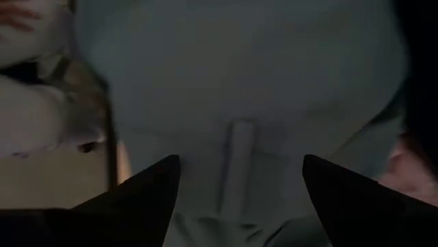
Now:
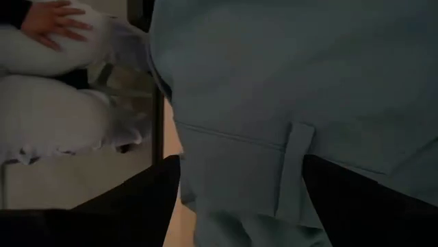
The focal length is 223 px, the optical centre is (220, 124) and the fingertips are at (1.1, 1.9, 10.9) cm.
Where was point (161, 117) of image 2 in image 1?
[113, 115]
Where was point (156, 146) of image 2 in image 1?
[110, 145]
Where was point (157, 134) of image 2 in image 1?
[109, 133]
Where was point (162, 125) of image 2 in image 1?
[113, 124]
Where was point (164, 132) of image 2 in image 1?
[115, 131]
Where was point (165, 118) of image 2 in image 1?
[113, 117]
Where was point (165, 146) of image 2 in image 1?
[117, 145]
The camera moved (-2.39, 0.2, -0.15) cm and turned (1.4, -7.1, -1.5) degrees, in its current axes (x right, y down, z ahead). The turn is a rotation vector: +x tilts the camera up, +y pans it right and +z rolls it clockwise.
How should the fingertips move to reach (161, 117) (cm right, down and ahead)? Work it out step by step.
In image 1: (113, 115)
Lens distortion: small
Corrected for the turn = (113, 115) rotated by (-1.4, 7.1, 1.5) degrees = (145, 118)
Parallax in x = 145 - 161 = -16 px
Pixels from centre = 145 - 220 = -75 px
Depth = (focal length * move right - pixels from centre * move ahead) / parallax = (223 * (-2.39) - (-75) * (-0.15)) / (-16) = (-532.97 - 11.25) / (-16) = -544.22 / (-16) = 34.0 cm
Right of the camera = (x - centre x) * depth / focal length = (161 - 220) * 34.0 / 223 = -9.0 cm
Down from the camera = (y - centre y) * depth / focal length = (117 - 124) * 34.0 / 223 = -1.1 cm
Offset = (right, down, depth) - fingertips = (-9.0, -1.1, 34.0) - (1.1, 1.9, 10.9) = (-10.1, -3.0, 23.1) cm
If I closed now, would that point be between the fingertips? no
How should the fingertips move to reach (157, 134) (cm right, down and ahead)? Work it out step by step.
In image 1: (109, 133)
Lens distortion: small
Corrected for the turn = (109, 133) rotated by (-1.4, 7.1, 1.5) degrees = (141, 135)
Parallax in x = 141 - 157 = -16 px
Pixels from centre = 141 - 220 = -79 px
Depth = (focal length * move right - pixels from centre * move ahead) / parallax = (223 * (-2.39) - (-79) * (-0.15)) / (-16) = (-532.97 - 11.85) / (-16) = -544.82 / (-16) = 34.1 cm
Right of the camera = (x - centre x) * depth / focal length = (157 - 220) * 34.1 / 223 = -9.6 cm
Down from the camera = (y - centre y) * depth / focal length = (134 - 124) * 34.1 / 223 = 1.5 cm
Offset = (right, down, depth) - fingertips = (-9.6, 1.5, 34.1) - (1.1, 1.9, 10.9) = (-10.7, -0.4, 23.2) cm
If I closed now, would that point be between the fingertips? no
